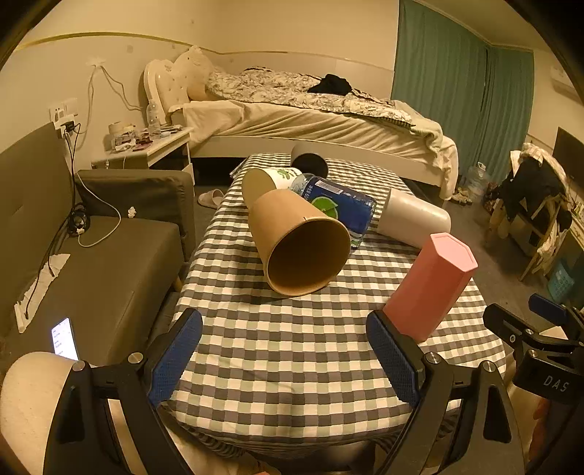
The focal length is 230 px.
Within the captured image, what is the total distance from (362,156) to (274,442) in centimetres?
135.4

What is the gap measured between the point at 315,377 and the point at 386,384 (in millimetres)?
63

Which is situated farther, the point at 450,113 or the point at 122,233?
the point at 450,113

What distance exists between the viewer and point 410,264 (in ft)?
0.871

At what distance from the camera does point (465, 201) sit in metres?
1.661

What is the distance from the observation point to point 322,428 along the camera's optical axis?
0.411ft

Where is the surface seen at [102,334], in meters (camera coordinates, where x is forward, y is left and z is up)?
(0.341, 0.391, -0.181)

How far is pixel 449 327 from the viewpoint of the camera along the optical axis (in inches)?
7.52

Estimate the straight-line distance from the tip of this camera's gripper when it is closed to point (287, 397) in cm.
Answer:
7.9

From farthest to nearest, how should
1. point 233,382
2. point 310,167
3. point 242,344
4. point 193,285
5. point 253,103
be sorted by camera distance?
point 253,103, point 310,167, point 193,285, point 242,344, point 233,382

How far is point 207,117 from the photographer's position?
1111mm

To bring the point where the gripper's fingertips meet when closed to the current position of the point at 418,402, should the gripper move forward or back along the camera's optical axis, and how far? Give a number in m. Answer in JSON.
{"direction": "back", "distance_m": 0.079}

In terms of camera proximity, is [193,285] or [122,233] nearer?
[193,285]

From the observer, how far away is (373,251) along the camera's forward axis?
0.281 m

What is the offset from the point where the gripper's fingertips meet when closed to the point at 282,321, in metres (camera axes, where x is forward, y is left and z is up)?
(0.067, 0.001, -0.030)

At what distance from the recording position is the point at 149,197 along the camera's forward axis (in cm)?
62.0

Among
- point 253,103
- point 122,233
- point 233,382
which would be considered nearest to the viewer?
point 233,382

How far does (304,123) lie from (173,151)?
0.761 meters

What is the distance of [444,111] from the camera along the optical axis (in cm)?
202.4

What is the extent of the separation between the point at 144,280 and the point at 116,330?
157 millimetres

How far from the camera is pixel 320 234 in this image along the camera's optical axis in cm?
23.1

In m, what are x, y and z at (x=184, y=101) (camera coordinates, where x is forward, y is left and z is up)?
(1.229, 0.710, 1.064)

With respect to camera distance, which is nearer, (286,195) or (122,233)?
(286,195)

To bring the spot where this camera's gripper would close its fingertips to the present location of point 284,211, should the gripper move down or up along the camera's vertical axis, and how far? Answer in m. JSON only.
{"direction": "up", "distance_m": 0.068}

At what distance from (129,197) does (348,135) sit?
1147mm

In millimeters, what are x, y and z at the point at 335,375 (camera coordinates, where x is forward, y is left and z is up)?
(160, -42, -102)

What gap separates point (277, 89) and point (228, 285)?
159.6cm
